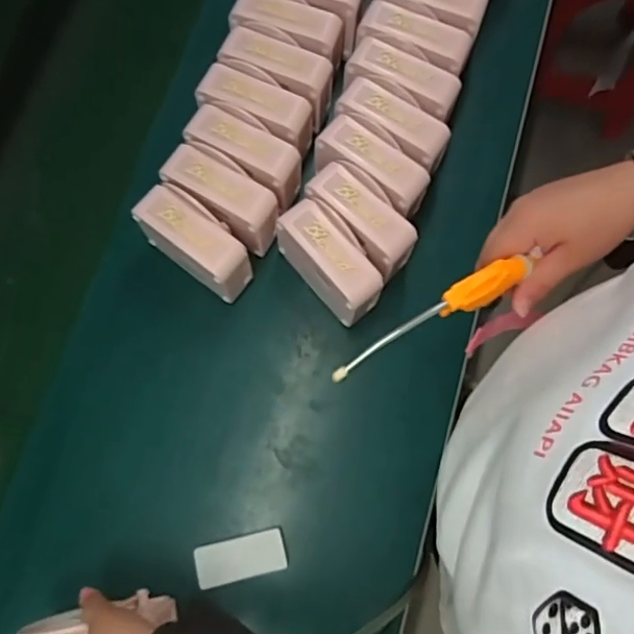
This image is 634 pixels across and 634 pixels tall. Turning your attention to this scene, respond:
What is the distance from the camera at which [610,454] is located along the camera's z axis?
225 mm

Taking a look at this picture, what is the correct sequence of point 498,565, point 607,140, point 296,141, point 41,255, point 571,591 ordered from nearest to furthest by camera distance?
1. point 571,591
2. point 498,565
3. point 296,141
4. point 41,255
5. point 607,140

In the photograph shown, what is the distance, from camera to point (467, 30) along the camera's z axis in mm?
655

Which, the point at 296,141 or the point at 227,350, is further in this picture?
the point at 227,350

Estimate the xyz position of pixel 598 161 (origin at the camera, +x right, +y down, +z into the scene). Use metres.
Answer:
(0.789, -0.438, 1.640)

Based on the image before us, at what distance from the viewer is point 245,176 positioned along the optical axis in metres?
0.611

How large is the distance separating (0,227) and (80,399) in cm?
22.8

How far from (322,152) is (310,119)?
0.049 meters

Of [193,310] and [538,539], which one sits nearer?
[538,539]

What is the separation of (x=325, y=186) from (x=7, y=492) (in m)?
0.486

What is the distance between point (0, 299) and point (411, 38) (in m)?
0.566

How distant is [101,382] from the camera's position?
0.717 meters

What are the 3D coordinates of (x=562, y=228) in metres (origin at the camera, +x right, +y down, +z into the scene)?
(0.184, -0.066, 0.438)

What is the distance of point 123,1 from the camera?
0.711 metres

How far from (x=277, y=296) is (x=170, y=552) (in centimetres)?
31.0

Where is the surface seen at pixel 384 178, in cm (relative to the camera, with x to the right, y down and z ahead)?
(7.0, -14.5, 61.1)

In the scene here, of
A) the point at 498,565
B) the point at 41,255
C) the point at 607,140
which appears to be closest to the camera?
the point at 498,565

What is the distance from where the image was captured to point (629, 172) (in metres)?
0.435

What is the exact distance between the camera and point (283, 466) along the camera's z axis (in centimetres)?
63.3

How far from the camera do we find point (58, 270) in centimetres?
71.6

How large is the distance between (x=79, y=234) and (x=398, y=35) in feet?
1.446

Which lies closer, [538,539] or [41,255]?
[538,539]

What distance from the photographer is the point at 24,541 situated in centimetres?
63.2
